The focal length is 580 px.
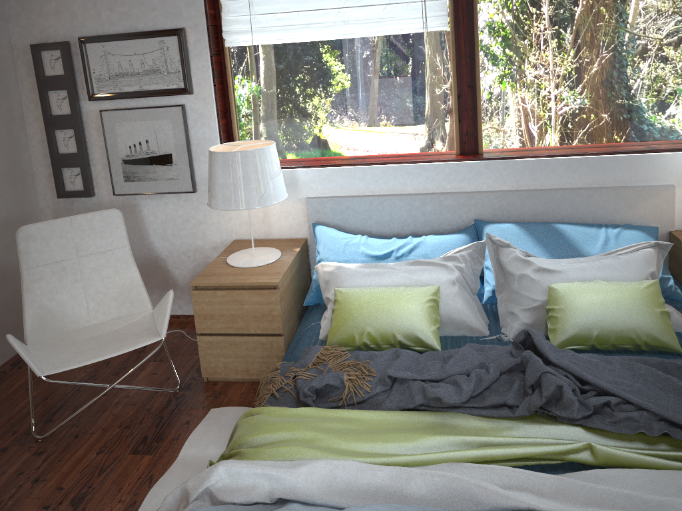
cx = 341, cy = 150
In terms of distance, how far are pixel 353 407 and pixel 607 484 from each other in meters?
0.79

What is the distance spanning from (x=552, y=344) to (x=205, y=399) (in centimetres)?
157

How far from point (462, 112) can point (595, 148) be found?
712 mm

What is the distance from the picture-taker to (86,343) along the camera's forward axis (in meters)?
2.71

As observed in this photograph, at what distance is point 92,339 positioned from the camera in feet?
9.06

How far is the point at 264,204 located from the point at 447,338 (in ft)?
3.36

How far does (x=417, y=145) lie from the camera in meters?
3.21

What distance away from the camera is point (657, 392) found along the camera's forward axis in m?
1.75

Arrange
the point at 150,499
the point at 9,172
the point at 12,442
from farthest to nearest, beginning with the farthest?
the point at 9,172
the point at 12,442
the point at 150,499

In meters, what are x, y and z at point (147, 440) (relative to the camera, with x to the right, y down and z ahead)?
(-0.80, 1.21, 2.41)

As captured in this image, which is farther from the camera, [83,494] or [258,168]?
[258,168]

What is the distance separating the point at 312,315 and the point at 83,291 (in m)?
1.18

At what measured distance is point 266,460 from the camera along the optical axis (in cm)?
167

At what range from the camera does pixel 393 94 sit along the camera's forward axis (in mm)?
3176

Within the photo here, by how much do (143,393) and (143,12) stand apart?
196 cm

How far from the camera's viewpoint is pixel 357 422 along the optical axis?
6.02 ft

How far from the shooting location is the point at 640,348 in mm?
2203

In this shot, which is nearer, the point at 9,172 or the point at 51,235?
the point at 51,235

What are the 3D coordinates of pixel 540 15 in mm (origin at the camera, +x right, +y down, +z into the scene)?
(1024, -691, 2983)

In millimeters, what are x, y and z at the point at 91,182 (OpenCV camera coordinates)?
(-1455, 190, 3391)

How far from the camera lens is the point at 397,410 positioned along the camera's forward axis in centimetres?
191

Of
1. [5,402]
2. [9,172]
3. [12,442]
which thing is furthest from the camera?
[9,172]

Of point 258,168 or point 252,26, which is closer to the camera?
point 258,168
